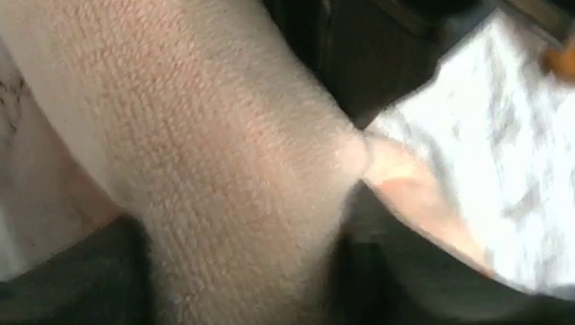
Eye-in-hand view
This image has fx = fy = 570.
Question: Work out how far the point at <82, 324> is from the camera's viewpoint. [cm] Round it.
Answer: 7 centimeters

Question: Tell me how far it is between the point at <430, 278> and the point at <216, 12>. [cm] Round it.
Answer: 7 centimeters

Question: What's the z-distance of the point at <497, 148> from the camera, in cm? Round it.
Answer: 32 centimeters

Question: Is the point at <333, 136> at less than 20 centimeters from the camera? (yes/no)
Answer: yes

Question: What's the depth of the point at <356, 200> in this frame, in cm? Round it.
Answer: 12 centimeters

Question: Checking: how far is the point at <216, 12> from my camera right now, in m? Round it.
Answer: 0.11 meters

